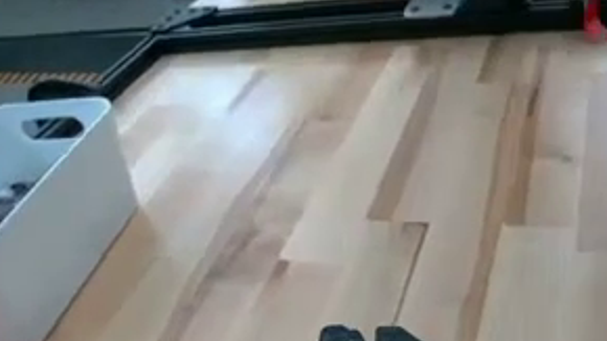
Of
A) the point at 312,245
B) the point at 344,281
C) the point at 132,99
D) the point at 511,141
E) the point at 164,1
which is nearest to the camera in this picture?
the point at 344,281

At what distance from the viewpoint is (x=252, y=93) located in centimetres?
64.1

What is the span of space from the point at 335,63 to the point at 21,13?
418.5cm

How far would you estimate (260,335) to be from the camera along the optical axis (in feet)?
1.22

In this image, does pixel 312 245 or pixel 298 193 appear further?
pixel 298 193

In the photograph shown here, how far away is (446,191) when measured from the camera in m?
0.45

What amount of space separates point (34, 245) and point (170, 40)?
1.365 feet

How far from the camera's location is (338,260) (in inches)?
16.27

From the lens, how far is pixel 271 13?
76.1 cm

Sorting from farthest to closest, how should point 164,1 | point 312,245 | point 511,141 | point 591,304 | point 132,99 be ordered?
point 164,1, point 132,99, point 511,141, point 312,245, point 591,304

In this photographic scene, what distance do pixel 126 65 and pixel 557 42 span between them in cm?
42.6

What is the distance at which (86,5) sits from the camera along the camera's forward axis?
13.740 feet

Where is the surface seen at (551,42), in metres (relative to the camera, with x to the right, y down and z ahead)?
(0.214, -0.109, 0.596)

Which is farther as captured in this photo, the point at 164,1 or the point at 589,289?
the point at 164,1

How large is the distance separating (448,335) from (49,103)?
0.34m

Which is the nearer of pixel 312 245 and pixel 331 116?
pixel 312 245

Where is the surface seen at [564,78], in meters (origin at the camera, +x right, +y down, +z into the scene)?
(0.206, -0.072, 0.542)

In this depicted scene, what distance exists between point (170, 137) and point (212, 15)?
238mm

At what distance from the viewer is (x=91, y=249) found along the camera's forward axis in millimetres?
455

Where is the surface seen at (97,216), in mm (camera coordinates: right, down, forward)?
(-140, 32, 460)

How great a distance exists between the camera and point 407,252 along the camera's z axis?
40.5 cm

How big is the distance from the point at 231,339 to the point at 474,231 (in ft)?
0.52

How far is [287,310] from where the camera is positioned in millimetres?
384
